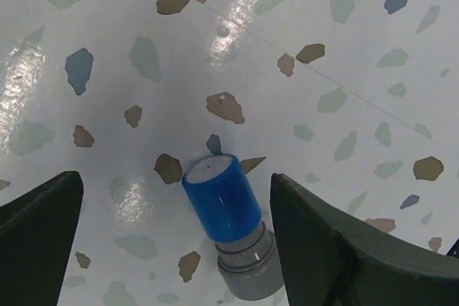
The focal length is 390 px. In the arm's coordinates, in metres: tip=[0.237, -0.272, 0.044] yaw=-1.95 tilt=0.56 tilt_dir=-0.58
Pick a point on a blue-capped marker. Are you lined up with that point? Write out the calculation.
Blue-capped marker: pixel (217, 187)
Going straight down, the gripper lands at: (168, 147)
Offset right in the picture ≈ 0.019 m
Offset up in the picture ≈ -0.009 m
Picture right, in the arm's axes = (cos(yaw), sin(yaw)) = (cos(-1.95), sin(-1.95)) = (-0.370, -0.929)
Picture up, in the arm's axes = (-sin(yaw), cos(yaw)) = (0.929, -0.370)
Move = offset right × picture right + offset up × picture up = 0.019 × (-0.370, -0.929) + (-0.009) × (0.929, -0.370) = (-0.015, -0.014) m
Target = tip + move = (0.237, -0.272) + (-0.015, -0.014) = (0.222, -0.286) m
Length of the move = √((-0.015)² + (-0.014)²) = 0.021 m
Lined up (within 0.02 m)? 0.021 ≥ 0.02, so no
